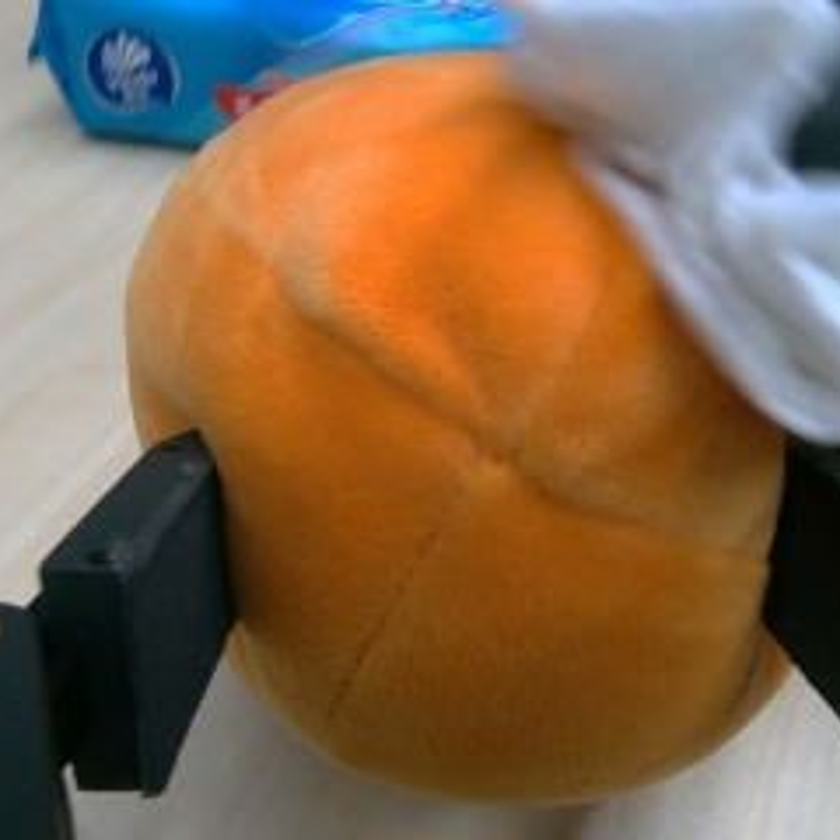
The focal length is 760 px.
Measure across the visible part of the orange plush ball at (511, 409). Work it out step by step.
Actual span ≈ 5.4 cm
Endpoints: (238, 610), (664, 297)
Span in the image = √((664 − 238)² + (610 − 297)²) = 529 px
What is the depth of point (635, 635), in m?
0.07
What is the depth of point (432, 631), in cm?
7.2
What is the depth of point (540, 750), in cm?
7.5
